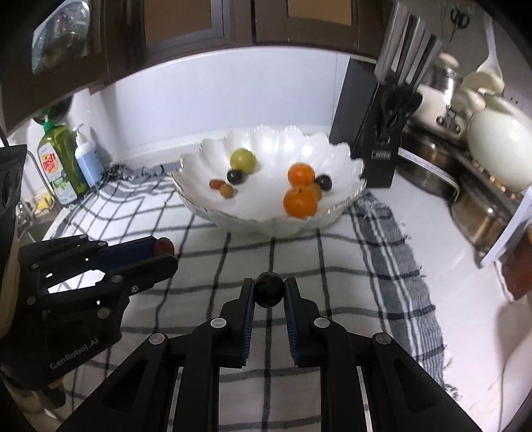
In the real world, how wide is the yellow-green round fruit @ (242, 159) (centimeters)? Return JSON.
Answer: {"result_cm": 4.8}
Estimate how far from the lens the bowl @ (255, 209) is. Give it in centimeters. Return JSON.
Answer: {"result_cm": 29.9}
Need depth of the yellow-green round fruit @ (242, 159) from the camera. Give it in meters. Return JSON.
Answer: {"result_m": 0.337}
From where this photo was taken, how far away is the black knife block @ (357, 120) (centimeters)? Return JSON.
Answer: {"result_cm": 27.7}
